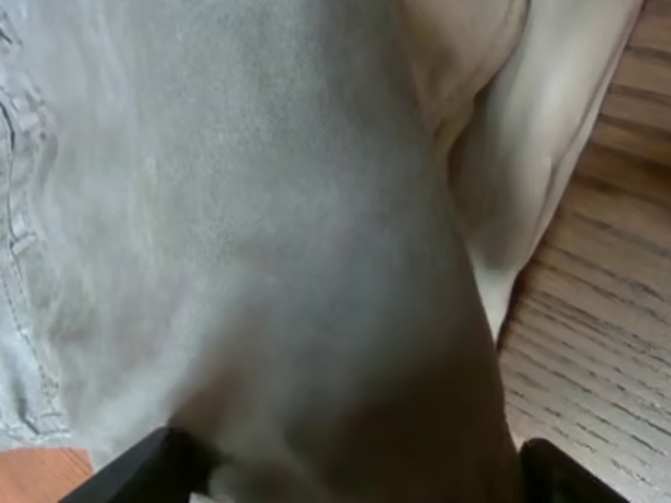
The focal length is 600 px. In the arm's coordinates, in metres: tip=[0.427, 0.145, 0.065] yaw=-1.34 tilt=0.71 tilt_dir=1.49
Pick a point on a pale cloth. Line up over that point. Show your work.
Pale cloth: at (538, 26)
Spot straight below the gripper: (348, 462)
Error right in the image: about 0.003 m
Error up in the image: about 0.070 m
Image right, in the arm's axes = (cos(yaw), sin(yaw)) = (cos(-1.34), sin(-1.34)) = (0.229, -0.973)
Image up, in the arm's axes = (-sin(yaw), cos(yaw)) = (0.973, 0.229)
Move = error right * image right + error up * image up = 0.003 * (0.229, -0.973) + 0.070 * (0.973, 0.229) = (0.069, 0.013) m
New position = tip + move = (0.427, 0.145) + (0.069, 0.013) = (0.496, 0.158) m
Length of the move = sqrt(0.069^2 + 0.013^2) = 0.070 m
Lined up before moving (within 0.02 m)? 0.070 >= 0.02, so no
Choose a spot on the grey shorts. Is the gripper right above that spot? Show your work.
Grey shorts: at (189, 193)
Spot straight below the gripper: (348, 462)
Error right in the image: about -0.038 m
Error up in the image: about 0.039 m
Image right, in the arm's axes = (cos(yaw), sin(yaw)) = (cos(-1.34), sin(-1.34)) = (0.229, -0.973)
Image up, in the arm's axes = (-sin(yaw), cos(yaw)) = (0.973, 0.229)
Move = error right * image right + error up * image up = -0.038 * (0.229, -0.973) + 0.039 * (0.973, 0.229) = (0.029, 0.046) m
New position = tip + move = (0.427, 0.145) + (0.029, 0.046) = (0.456, 0.191) m
Length of the move = sqrt(0.029^2 + 0.046^2) = 0.054 m
Lined up (within 0.02 m)? 0.054 >= 0.02, so no
